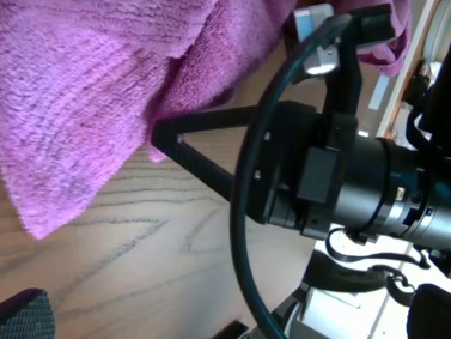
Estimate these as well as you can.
remaining stroke from the fingertips to the cloth at (102,83): 12.1 cm
left-right and up-down from the tool axis to the cloth at (102,83): left 5.9 cm and up 2.5 cm
